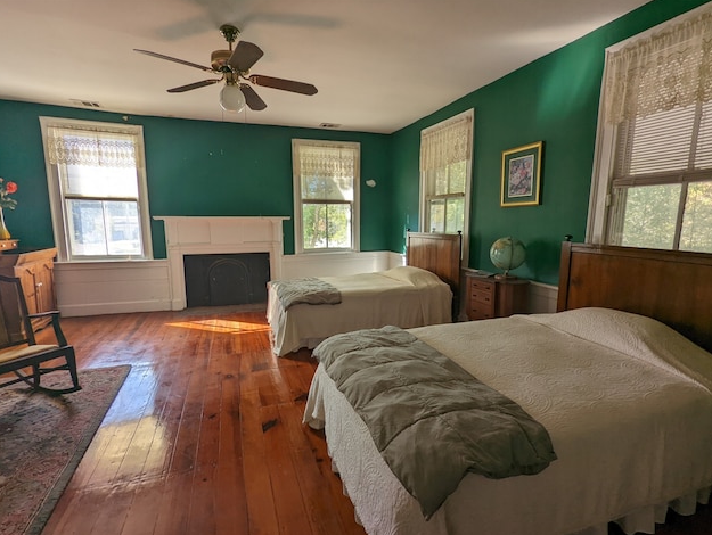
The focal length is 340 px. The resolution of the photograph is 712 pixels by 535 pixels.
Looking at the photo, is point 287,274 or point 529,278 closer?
point 529,278

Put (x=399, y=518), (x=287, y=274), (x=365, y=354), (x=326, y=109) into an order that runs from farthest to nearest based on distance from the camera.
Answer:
(x=287, y=274) > (x=326, y=109) > (x=365, y=354) > (x=399, y=518)

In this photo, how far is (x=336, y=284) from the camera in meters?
3.95

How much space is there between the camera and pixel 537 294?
306cm

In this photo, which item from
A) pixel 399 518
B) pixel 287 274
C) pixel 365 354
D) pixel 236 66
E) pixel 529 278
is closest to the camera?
pixel 399 518

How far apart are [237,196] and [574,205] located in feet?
13.9

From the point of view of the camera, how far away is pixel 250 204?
5.13 meters

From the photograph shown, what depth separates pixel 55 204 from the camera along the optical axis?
14.2ft

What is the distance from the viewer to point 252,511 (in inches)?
61.8

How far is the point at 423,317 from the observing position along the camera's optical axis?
3.76m

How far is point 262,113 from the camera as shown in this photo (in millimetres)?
4492

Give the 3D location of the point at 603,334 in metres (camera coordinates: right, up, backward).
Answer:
(1.42, -0.38, -1.99)

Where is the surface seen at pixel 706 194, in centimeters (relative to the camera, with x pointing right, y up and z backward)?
(202, 42, -200)

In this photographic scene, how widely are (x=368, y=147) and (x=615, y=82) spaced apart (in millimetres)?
3646

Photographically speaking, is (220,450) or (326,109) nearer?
(220,450)

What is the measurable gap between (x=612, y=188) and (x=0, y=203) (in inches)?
242

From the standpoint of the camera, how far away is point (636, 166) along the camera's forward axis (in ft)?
7.67

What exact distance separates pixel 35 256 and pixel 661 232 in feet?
18.9

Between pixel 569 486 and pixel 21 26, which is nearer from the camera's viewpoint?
pixel 569 486

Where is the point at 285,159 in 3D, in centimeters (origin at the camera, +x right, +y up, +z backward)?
(-107, 162, -519)

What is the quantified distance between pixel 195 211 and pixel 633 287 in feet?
16.3

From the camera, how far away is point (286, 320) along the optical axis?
328 centimetres

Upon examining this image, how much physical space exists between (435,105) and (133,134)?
3.89 meters
